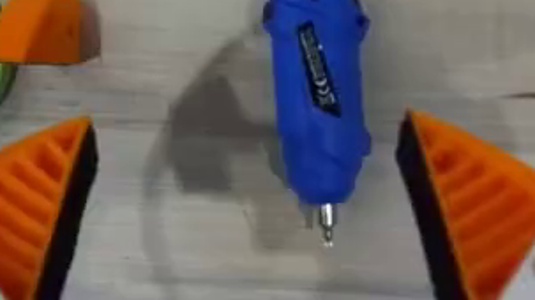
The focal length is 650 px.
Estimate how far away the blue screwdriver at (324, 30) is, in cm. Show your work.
True size ≈ 5.3 cm
Endpoints: (270, 37), (368, 25)
Apparent size = √((368 − 270)² + (37 − 25)²) = 99 px
Depth = focal length × true size ÷ apparent size = 650 × 5.3 ÷ 99 = 34.8 cm
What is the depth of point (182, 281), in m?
0.38
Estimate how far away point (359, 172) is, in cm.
37.6
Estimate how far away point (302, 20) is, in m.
0.33
